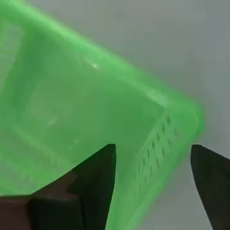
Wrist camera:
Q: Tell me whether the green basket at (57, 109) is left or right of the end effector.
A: left
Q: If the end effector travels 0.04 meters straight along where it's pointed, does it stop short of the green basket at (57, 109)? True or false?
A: true
